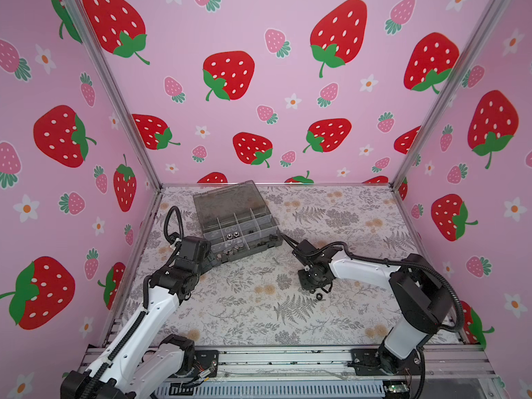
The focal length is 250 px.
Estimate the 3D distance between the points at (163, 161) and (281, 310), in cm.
82.5
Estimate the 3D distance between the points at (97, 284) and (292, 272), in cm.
67.2
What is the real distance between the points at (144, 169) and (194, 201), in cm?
27.6
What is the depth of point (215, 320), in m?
0.838
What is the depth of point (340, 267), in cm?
61.7
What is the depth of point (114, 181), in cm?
92.9
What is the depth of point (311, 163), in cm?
117.6
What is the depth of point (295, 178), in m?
1.249
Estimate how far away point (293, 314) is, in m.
0.850
